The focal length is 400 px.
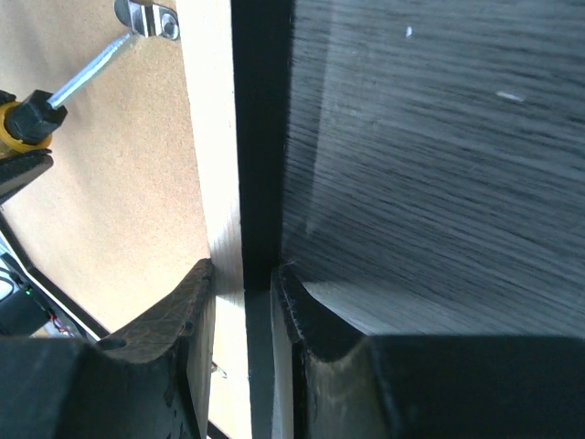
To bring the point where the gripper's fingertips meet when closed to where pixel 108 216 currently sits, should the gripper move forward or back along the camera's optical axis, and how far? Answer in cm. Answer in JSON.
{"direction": "forward", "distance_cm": 4.3}

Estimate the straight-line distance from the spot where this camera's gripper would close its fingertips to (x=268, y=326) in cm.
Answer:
2.5

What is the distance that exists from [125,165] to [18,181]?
3.8 centimetres

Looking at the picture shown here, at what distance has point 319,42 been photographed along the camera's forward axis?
8.7 centimetres

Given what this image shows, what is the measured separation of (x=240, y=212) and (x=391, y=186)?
0.040 meters

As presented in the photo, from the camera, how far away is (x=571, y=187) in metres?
0.076

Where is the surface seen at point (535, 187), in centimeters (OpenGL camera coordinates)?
(4.6, 0.6, -8.0)

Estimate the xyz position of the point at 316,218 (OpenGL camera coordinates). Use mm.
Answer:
(7, 0, -120)

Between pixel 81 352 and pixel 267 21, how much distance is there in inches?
2.87

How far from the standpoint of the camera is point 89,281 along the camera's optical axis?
0.959 ft

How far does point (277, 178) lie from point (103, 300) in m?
0.248

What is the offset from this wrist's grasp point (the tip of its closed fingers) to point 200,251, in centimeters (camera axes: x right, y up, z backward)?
(-1.8, 0.7, -0.6)

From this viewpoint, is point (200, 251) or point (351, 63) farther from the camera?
point (200, 251)

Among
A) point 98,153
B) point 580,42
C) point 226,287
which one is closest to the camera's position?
point 580,42

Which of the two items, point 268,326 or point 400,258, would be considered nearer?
point 400,258

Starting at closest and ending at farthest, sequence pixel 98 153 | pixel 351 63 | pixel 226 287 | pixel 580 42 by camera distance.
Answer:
pixel 580 42 < pixel 351 63 < pixel 226 287 < pixel 98 153

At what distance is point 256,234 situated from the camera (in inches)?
4.70

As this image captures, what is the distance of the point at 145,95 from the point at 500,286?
11.0 cm

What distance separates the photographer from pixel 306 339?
0.256 ft

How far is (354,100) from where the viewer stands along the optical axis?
0.296ft

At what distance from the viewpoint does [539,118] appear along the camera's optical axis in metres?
0.073

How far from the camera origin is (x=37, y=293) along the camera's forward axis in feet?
1.685

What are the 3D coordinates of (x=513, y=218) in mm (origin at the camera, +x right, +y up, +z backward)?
(45, 0, -86)

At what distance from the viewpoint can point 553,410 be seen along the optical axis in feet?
0.108

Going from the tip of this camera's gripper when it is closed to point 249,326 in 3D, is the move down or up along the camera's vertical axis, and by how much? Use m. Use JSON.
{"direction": "down", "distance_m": 0.020}

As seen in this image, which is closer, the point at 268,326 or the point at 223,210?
the point at 223,210

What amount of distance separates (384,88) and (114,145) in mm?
108
